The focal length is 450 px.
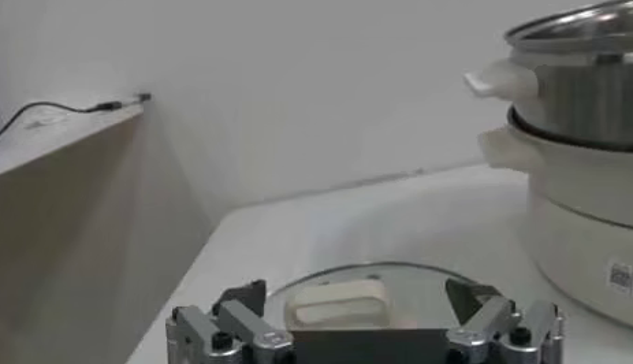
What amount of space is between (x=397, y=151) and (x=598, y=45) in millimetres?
467

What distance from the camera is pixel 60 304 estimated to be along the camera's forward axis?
0.92 m

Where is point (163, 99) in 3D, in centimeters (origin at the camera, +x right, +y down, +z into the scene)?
(-24.7, -13.4, 73.7)

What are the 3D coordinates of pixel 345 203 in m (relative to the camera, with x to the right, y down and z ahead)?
(0.045, 0.032, 0.690)

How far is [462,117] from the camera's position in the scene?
69.5 centimetres

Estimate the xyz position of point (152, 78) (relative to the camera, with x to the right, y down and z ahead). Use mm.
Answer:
(-262, -165, 726)

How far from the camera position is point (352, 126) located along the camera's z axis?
0.72 m

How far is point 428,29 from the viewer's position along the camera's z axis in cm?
65.3

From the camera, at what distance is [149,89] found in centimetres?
73.4

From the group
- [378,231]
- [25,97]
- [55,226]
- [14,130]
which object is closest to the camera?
[378,231]

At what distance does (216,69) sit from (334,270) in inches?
15.10

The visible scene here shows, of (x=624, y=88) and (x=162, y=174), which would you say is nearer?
(x=624, y=88)

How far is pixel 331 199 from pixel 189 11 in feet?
1.18

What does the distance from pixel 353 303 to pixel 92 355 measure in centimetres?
84.2

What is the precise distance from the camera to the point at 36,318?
93.7 centimetres

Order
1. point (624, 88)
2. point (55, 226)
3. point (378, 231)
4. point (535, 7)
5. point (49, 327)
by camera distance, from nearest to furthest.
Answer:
point (624, 88)
point (378, 231)
point (535, 7)
point (55, 226)
point (49, 327)

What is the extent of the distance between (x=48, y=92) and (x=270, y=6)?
0.40 metres

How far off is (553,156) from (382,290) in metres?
0.16

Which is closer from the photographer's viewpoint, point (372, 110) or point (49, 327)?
point (372, 110)

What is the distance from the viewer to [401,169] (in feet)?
2.42

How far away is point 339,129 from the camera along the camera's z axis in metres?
0.72

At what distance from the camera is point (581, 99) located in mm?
284

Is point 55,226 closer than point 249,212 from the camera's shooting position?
No
